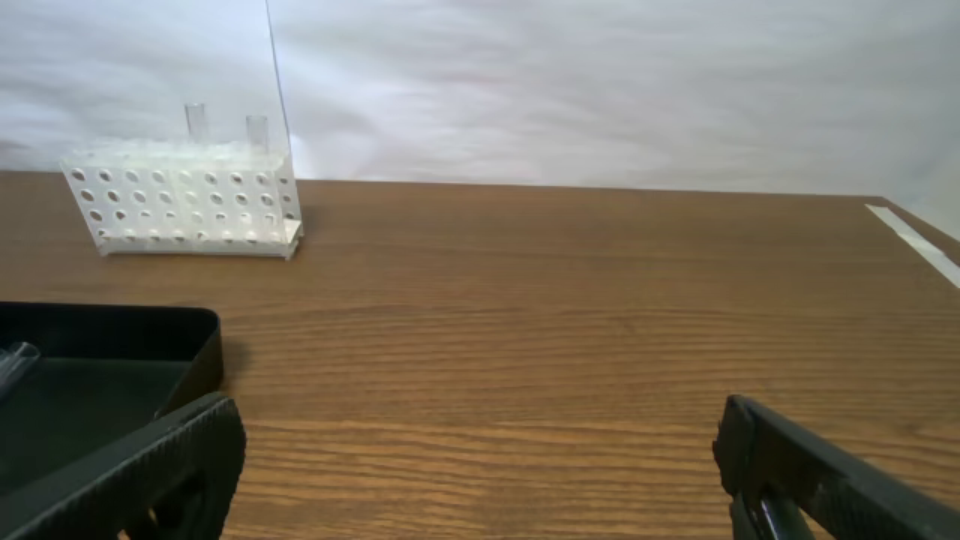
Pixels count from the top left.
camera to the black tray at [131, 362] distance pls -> I'd say 33.2 centimeters.
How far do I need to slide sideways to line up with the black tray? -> Roughly 25.0 centimeters left.
